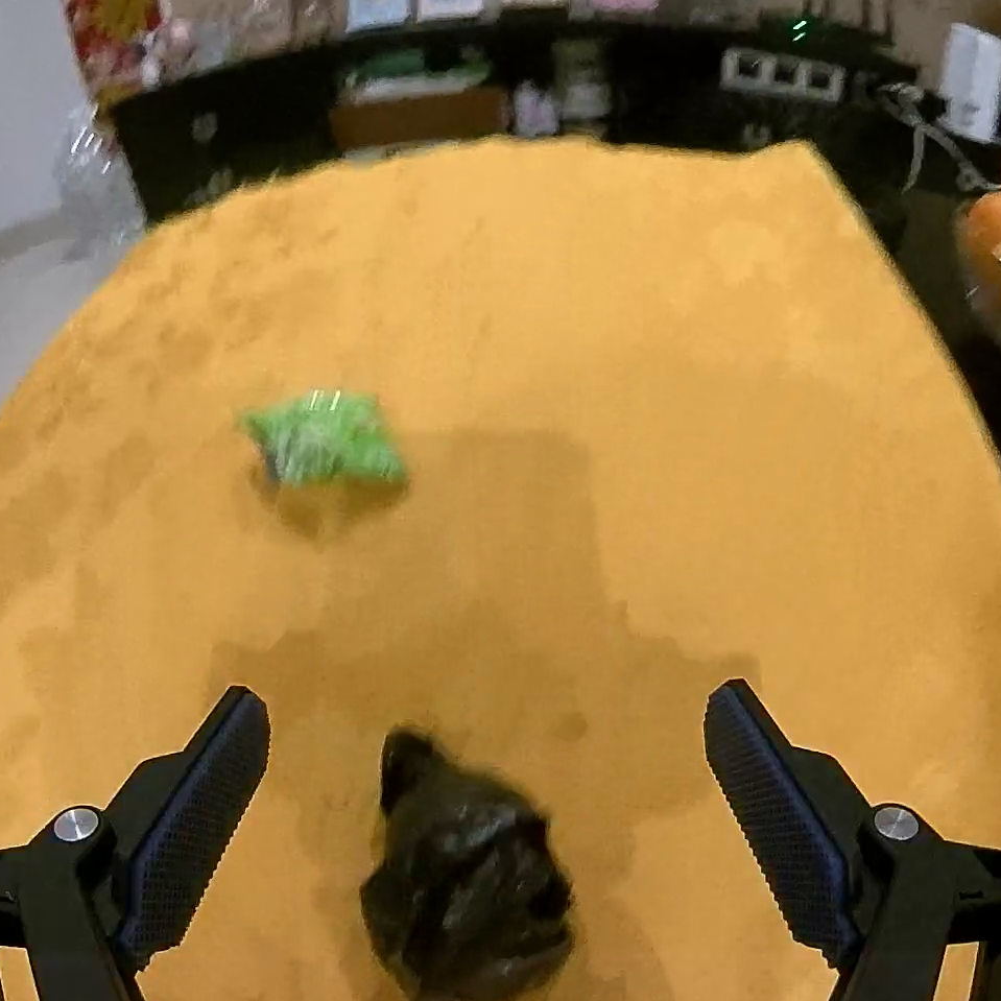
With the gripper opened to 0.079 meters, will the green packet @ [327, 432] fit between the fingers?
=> Yes.
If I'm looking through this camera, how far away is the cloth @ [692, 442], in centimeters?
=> 24.1 centimeters.
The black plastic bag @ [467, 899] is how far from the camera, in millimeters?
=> 107 millimeters.
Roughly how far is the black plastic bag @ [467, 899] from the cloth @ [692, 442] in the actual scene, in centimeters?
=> 18.8 centimeters.
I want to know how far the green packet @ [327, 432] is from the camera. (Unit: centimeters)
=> 23.7 centimeters.
